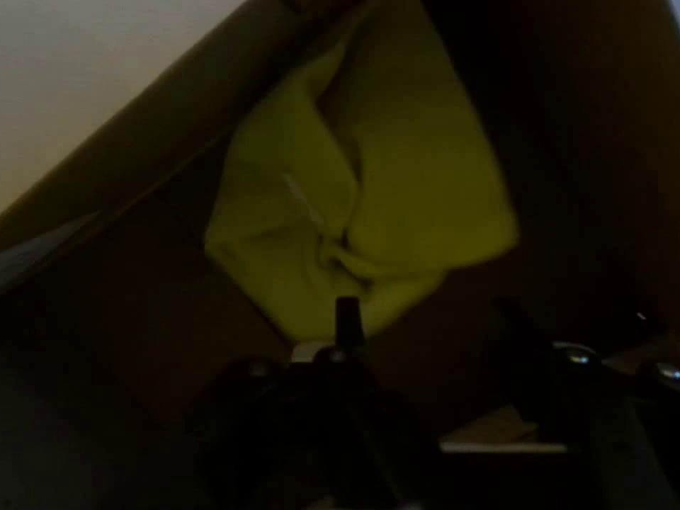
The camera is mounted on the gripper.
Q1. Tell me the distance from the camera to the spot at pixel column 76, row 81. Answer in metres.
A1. 0.415 m

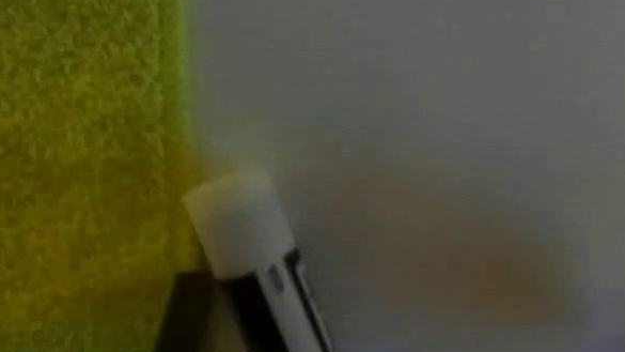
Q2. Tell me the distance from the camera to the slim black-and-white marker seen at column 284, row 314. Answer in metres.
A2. 0.161 m

